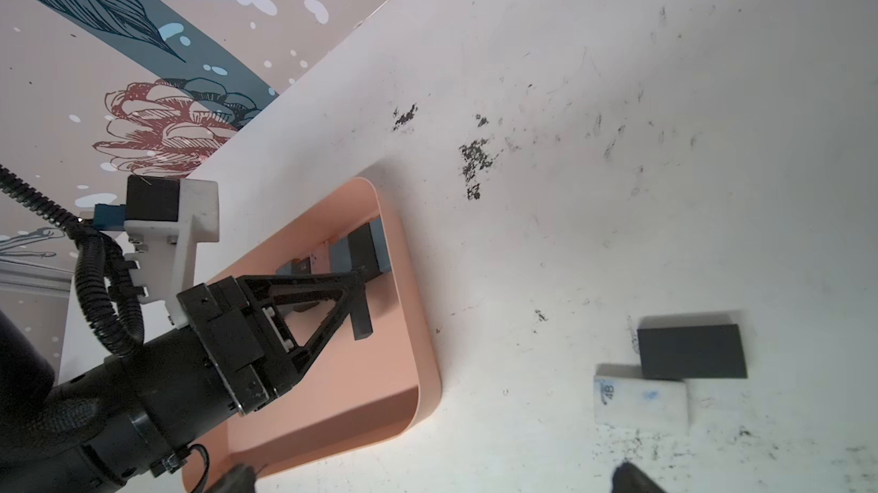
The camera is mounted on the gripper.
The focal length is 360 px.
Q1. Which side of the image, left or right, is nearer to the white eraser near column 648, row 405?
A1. right

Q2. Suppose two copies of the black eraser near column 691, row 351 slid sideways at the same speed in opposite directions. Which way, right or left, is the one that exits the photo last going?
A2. left

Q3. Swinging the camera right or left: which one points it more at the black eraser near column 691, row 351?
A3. right

